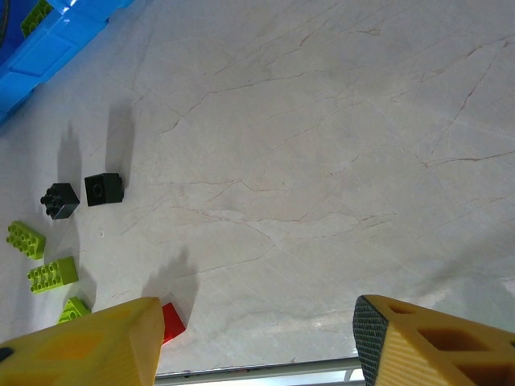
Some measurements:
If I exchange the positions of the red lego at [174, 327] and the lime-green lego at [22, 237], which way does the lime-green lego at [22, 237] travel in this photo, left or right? right
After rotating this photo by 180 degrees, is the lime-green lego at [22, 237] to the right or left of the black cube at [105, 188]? right
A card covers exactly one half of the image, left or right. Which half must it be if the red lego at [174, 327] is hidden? left
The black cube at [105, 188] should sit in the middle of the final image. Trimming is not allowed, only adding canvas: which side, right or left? left
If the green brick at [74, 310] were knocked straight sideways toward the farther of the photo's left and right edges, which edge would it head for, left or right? right
